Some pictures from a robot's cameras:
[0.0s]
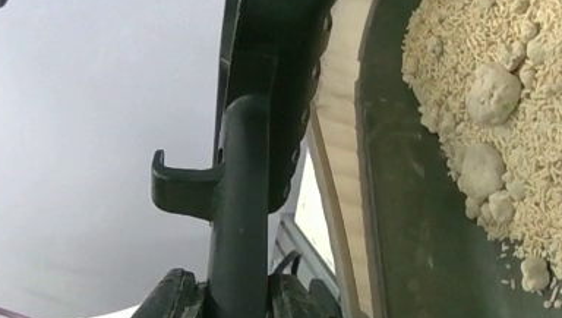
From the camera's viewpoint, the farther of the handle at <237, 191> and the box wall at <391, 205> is the box wall.
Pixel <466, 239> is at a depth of 14 inches.
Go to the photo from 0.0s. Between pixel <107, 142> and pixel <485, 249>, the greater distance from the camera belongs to pixel <107, 142>.
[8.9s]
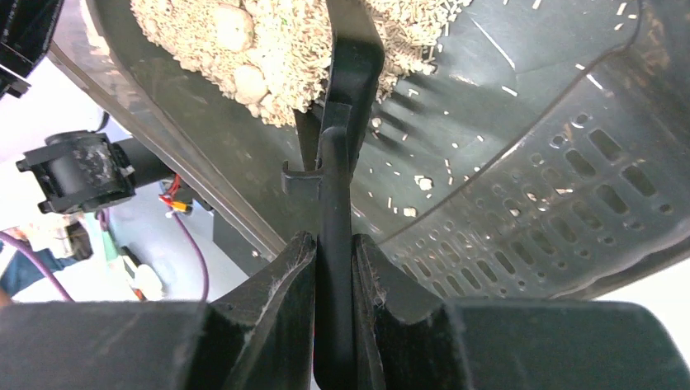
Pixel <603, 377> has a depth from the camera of 1 inch.
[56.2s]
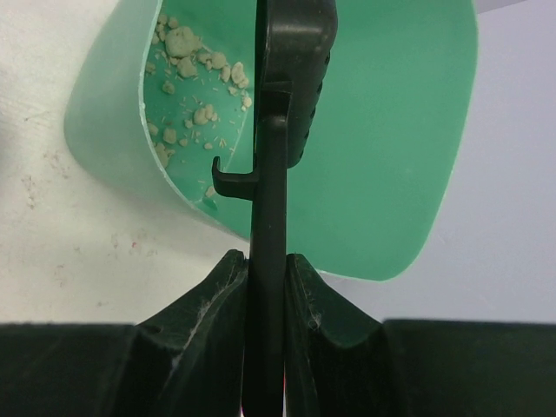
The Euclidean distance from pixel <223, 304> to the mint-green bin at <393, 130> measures 10 inches.
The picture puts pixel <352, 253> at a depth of 10 inches.
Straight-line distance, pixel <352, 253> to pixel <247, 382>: 6 inches.
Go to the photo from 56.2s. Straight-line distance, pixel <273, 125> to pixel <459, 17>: 7 inches.
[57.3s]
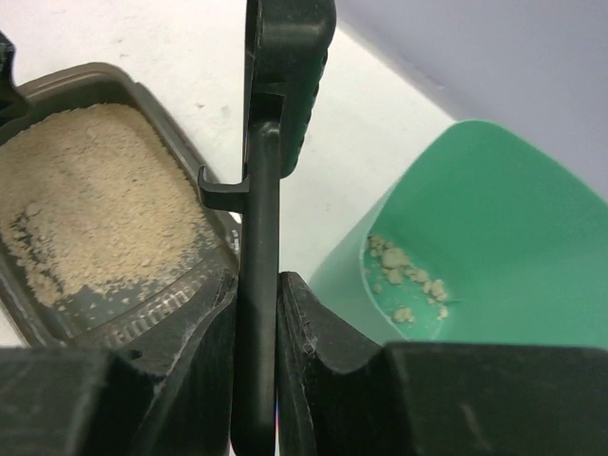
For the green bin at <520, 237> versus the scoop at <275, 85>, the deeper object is the green bin.
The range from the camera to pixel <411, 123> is 26 inches.
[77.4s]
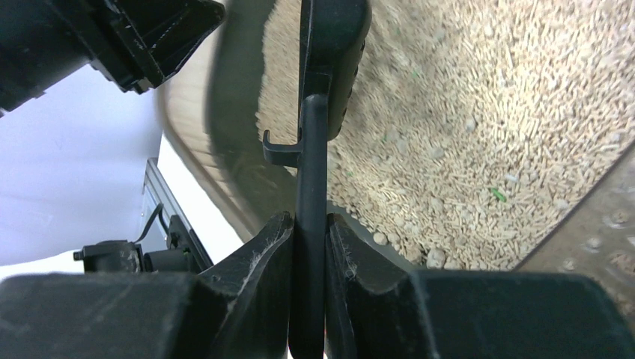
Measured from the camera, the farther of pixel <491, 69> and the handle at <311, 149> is pixel <491, 69>.
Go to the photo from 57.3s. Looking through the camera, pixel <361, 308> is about 12 inches away.
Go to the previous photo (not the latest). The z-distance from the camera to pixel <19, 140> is 19 inches.
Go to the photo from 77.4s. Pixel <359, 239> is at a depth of 4 inches.
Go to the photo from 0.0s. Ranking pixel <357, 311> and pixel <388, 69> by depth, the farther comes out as pixel <388, 69>.
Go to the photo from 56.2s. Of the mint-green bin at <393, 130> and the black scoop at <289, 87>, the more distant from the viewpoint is the mint-green bin.
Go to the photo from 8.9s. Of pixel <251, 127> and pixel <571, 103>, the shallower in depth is pixel <571, 103>.
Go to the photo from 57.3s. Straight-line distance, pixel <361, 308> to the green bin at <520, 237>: 10 inches.
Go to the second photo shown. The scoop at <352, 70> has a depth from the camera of 6 inches.
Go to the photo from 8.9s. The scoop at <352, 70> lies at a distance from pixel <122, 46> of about 8 inches.
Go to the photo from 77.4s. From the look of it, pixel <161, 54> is 9 inches from the camera.
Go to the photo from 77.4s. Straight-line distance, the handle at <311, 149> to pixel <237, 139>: 8 inches.
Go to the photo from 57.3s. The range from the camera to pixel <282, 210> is 22 inches.
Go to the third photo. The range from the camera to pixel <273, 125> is 6 inches.
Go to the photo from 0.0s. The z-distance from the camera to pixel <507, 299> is 13 inches.
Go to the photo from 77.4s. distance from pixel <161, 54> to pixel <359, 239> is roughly 8 inches
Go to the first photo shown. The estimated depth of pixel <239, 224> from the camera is 5 inches.
